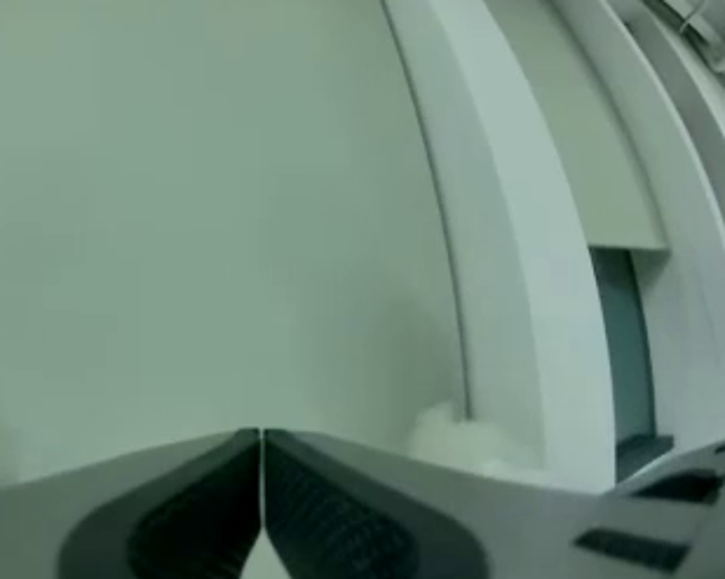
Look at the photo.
Q: Depth check: is the point at (x=336, y=48) in front of the point at (x=247, y=94) from the camera's point of view?
A: nope
Q: What is the distance between the camera and the point at (x=263, y=3)? (in mm) A rough figure will do.
A: 703 millimeters
Q: How far into the scene is the point at (x=531, y=174), counting from the camera? (in mm) A rough figure will do.
A: 648 millimeters
Q: I want to know how far the point at (x=543, y=263) is from the point at (x=247, y=94). (in mm) A rough figure will do.
A: 654 millimeters
Q: How much distance lies between the point at (x=263, y=3) and the point at (x=336, y=48), point to point? (in mm) A rough figure will do.
A: 227 millimeters
Q: Any idea how far the point at (x=531, y=174) is from the point at (x=266, y=43)? (in mm) A rough figure will do.
A: 634 millimeters
